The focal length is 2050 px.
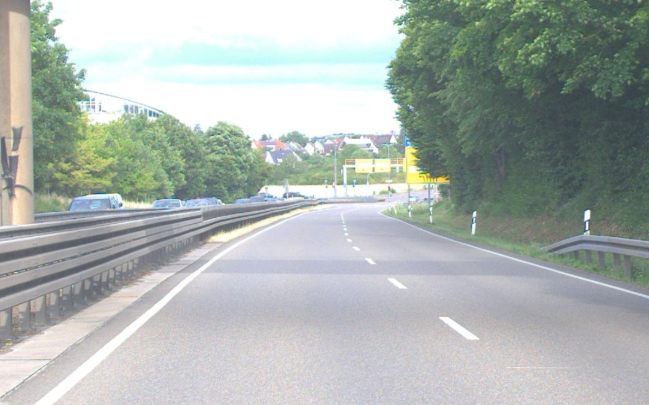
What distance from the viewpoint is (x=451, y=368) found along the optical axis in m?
17.7

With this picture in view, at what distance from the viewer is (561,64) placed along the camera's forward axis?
218ft

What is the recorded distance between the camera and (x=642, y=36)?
5861 centimetres

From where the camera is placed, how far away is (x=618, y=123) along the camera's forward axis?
2856 inches

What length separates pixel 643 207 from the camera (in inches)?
2524

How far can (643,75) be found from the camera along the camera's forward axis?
54.1 metres
